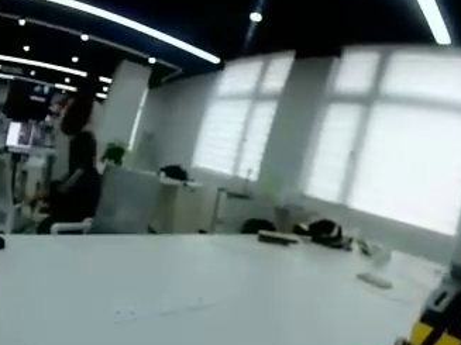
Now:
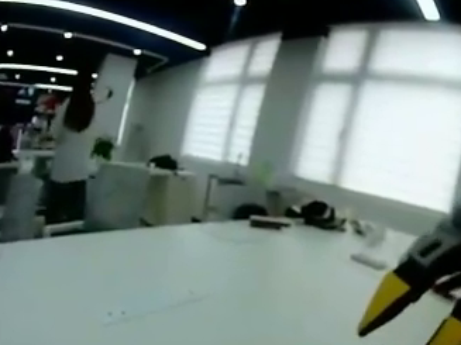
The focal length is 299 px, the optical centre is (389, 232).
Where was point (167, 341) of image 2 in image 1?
[172, 343]
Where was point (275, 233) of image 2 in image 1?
[282, 248]
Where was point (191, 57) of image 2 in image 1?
[205, 69]
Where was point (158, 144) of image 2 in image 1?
[169, 154]
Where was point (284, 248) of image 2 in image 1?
[290, 263]
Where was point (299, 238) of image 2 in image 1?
[306, 255]
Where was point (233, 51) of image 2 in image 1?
[246, 66]
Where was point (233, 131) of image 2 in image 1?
[244, 146]
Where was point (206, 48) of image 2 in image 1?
[220, 62]
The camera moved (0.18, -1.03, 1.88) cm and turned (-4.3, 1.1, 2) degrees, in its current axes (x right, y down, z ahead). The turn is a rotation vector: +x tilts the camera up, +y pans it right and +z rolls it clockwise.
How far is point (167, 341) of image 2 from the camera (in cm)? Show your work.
In image 1: (172, 343)
Lens distortion: too large to triangulate
Estimated depth ≈ 40.6 cm
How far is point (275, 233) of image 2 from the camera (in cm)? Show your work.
In image 1: (282, 248)
Lens distortion: too large to triangulate
Estimated depth ≈ 135.8 cm
